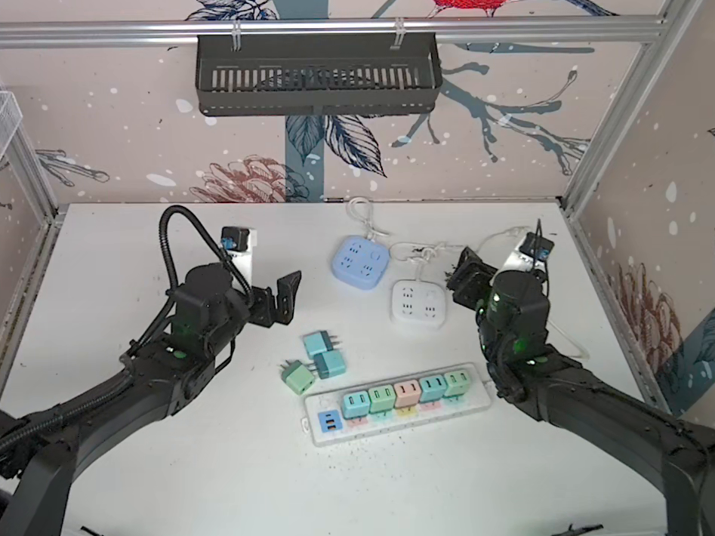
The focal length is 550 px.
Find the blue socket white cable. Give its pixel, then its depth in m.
(369, 229), 1.165 m
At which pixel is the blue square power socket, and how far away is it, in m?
(357, 260), 1.089 m
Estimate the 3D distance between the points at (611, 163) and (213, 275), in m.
0.927
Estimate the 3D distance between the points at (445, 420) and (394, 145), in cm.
57.1
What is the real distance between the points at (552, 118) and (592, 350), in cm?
45.9
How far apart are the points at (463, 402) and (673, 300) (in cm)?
41.2
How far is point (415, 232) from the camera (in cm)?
116.7
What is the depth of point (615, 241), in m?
1.108
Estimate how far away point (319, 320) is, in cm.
103.6
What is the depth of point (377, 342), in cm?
99.5
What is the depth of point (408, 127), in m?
1.138
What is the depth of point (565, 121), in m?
1.106
